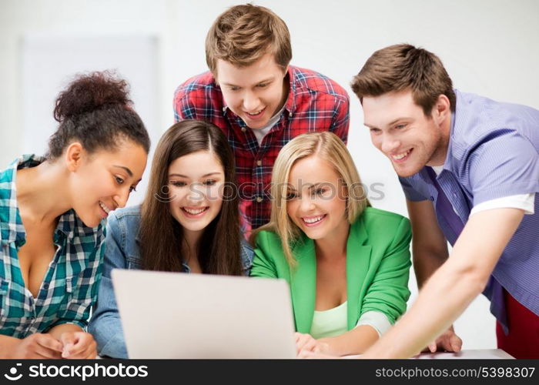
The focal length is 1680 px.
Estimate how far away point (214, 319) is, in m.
2.743
